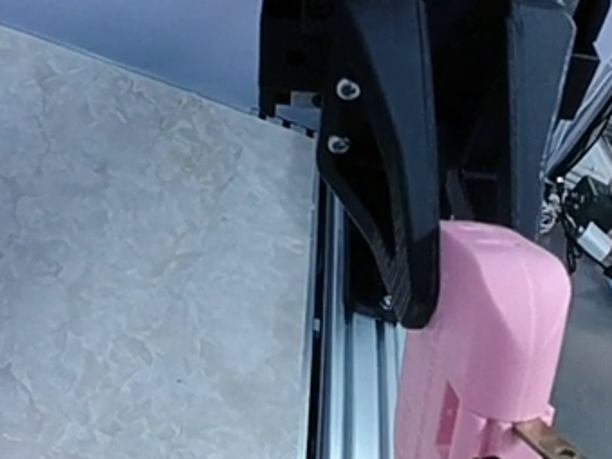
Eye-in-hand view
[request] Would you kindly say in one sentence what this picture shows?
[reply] The picture shows a close view of a black gripper at a pink, rounded object, beside a pale mottled surface.
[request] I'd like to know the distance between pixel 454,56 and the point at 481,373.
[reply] The estimated distance from the point at 481,373 to pixel 454,56 is 9.8 centimetres.
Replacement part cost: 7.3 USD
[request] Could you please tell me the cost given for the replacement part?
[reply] 7.3 USD
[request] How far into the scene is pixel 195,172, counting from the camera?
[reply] Pixel 195,172 lies at roughly 58.7 centimetres from the camera.
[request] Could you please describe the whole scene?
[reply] A black gripper with visible screws is positioned at a smooth pink object with rounded edges. To the left is a pale surface with a mottled, marble-like pattern, bordered by a metallic rail. On the right, some dark and white items and cables can be seen in the background.
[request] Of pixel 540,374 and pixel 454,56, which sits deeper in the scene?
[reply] Of pixel 540,374 and pixel 454,56, the one with the larger depth is pixel 454,56.
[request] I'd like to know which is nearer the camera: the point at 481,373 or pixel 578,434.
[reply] Of pixel 578,434 and the point at 481,373, the one nearer the lens is the point at 481,373.
